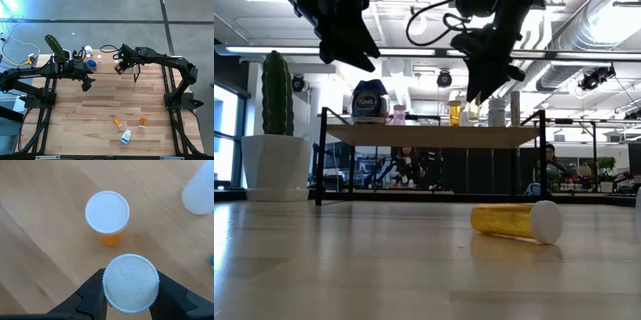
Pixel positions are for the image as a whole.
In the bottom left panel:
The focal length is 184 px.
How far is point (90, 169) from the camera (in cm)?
17.8
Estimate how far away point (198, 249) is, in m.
0.164
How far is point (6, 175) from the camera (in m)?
0.179
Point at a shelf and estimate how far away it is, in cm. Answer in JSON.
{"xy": [10, 227], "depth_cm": 32.2}
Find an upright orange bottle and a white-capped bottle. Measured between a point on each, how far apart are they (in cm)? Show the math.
Upright orange bottle: pixel (108, 219), depth: about 10.7 cm
White-capped bottle: pixel (130, 282), depth: about 8.2 cm
Difference across the image: about 3.3 cm
Depth difference = 10.7 - 8.2 = 2.5 cm
Distance = sqrt(difference across the image^2 + depth difference^2) = sqrt(3.3^2 + 2.5^2) = 4.1 cm
